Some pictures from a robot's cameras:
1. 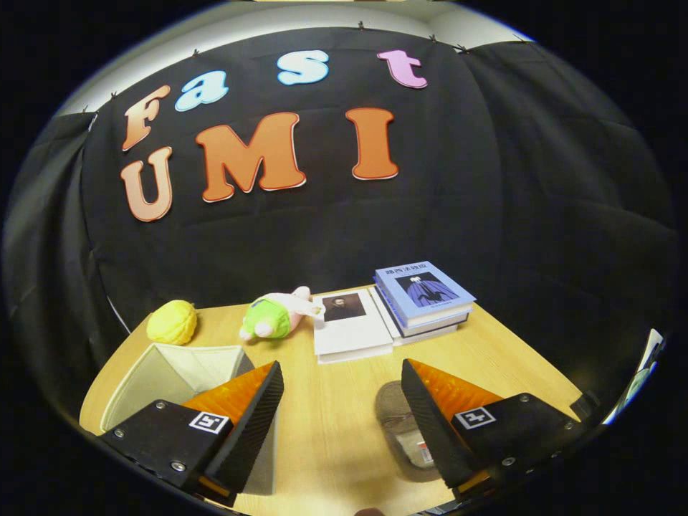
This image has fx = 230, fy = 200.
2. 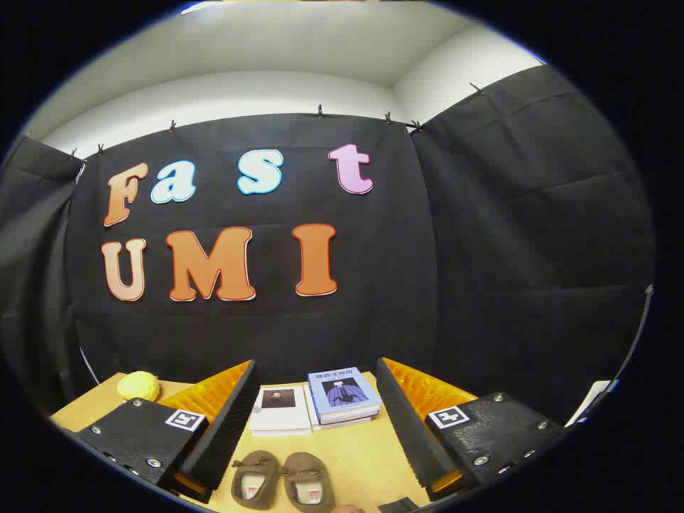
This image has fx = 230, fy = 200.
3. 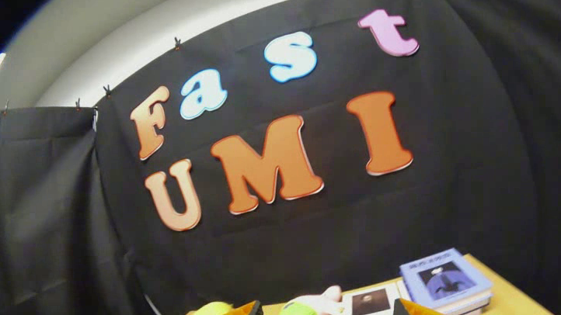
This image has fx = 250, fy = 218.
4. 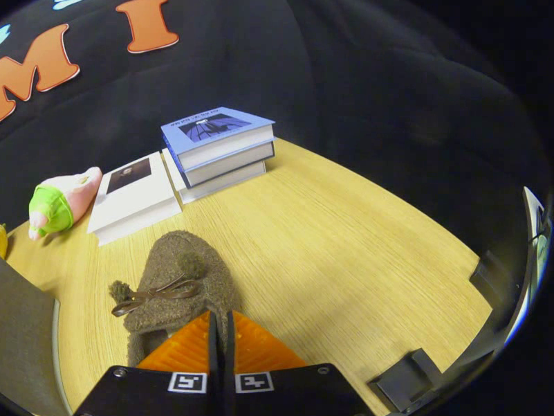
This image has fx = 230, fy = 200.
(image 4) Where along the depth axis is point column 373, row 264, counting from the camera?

Point column 373, row 264 sits about 23.3 cm away.

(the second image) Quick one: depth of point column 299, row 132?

I'd estimate 93.3 cm.

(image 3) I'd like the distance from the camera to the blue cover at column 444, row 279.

38.8 cm.

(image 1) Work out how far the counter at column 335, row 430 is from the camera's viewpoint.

Roughly 26.6 cm.

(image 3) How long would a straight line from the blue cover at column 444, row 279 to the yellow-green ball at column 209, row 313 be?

~65.8 cm

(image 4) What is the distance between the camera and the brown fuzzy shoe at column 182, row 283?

Looks like 14.9 cm.

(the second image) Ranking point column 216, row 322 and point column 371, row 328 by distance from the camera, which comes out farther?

The more distant is point column 371, row 328.

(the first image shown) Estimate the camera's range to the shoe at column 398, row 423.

Around 22.2 cm.

